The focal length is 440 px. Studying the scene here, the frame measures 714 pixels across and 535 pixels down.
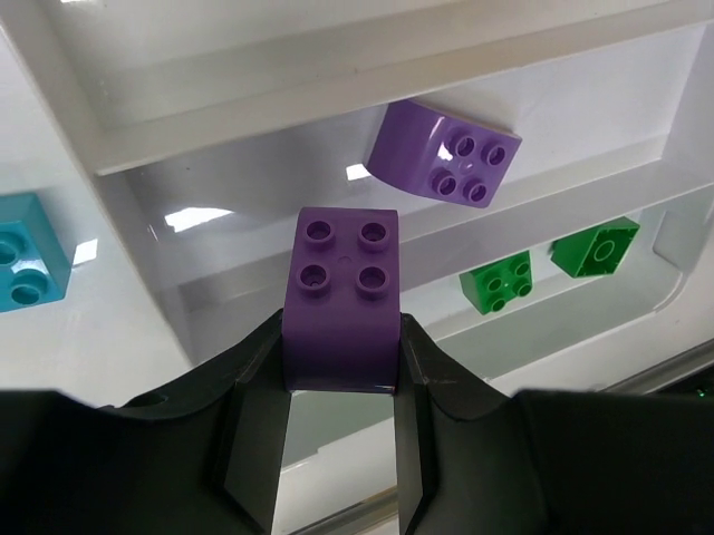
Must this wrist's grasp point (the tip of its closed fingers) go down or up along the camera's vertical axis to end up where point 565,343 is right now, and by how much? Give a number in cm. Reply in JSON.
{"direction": "down", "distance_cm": 2.5}

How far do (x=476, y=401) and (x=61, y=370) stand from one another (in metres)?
0.18

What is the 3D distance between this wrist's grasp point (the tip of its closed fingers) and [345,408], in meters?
0.10

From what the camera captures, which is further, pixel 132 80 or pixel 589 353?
pixel 589 353

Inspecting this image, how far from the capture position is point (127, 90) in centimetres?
13.4

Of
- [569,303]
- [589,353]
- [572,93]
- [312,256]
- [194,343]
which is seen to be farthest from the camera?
[589,353]

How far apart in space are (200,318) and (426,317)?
0.402 ft

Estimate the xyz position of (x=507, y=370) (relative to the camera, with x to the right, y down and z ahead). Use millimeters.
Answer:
(83, 55, 241)

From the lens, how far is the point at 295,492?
1.034 ft

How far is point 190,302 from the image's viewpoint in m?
0.18

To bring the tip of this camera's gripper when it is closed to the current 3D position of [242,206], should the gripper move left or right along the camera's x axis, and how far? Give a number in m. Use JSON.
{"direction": "left", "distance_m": 0.038}

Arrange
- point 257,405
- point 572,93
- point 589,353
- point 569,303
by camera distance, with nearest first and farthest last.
point 257,405, point 572,93, point 569,303, point 589,353

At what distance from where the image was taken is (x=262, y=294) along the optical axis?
195 mm

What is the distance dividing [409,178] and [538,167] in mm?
82

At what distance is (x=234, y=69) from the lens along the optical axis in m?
0.14

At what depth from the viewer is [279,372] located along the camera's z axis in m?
0.12

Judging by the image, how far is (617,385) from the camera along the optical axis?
41.7 cm

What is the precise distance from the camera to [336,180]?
17.7 centimetres

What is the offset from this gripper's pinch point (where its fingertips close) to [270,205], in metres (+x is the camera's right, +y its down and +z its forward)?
(-0.028, -0.043, 0.024)

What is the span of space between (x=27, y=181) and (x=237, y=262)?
0.246ft

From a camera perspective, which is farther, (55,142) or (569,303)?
(569,303)

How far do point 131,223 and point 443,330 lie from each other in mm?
180

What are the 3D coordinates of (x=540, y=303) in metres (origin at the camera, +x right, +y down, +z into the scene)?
(0.117, 0.021, 0.278)

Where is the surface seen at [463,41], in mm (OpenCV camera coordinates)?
(40, -86, 162)

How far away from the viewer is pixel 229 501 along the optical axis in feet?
0.25

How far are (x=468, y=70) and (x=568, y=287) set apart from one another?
185 mm

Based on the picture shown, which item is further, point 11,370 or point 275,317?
point 11,370
